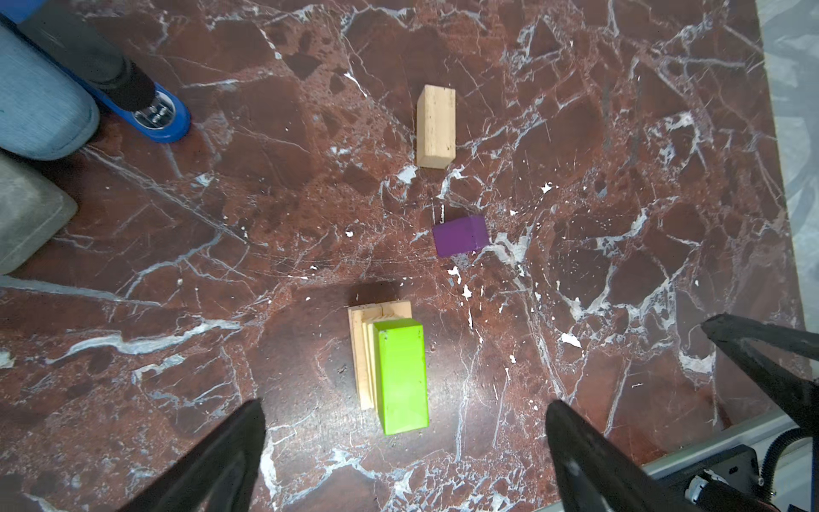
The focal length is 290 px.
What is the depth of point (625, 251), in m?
0.341
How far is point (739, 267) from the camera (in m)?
0.387
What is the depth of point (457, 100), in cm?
29.6
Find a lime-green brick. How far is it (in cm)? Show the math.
Position in the image: (399, 335)
Edge pixels: (375, 378), (425, 374)
Apparent size = √((425 − 375)² + (378 − 374)²) = 50 px
True size ≈ 3.2 cm
Distance from the camera = focal length × true size / apparent size = 290 × 3.2 / 50 = 18.6 cm
